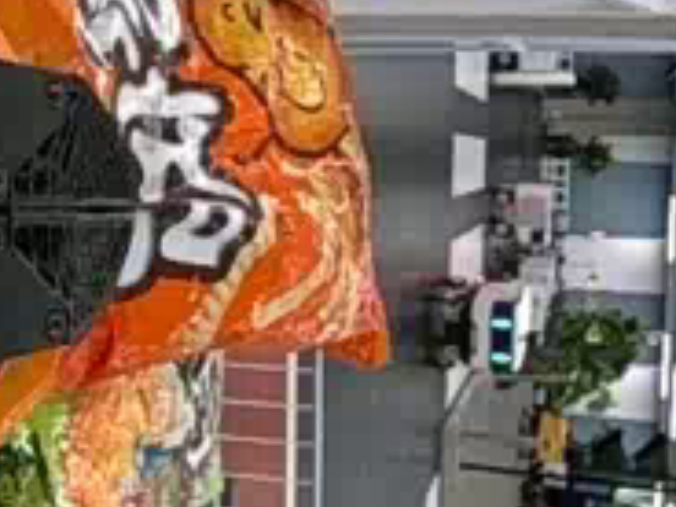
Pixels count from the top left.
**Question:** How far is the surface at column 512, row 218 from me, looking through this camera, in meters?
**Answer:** 9.129 meters

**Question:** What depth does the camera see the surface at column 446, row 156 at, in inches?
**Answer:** 268.6 inches

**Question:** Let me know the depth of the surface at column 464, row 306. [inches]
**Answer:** 238.2 inches

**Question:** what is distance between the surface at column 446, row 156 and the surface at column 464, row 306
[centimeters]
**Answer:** 146.8 centimeters

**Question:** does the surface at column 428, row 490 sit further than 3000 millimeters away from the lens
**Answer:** yes

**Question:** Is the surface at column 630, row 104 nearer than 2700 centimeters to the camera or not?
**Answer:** yes

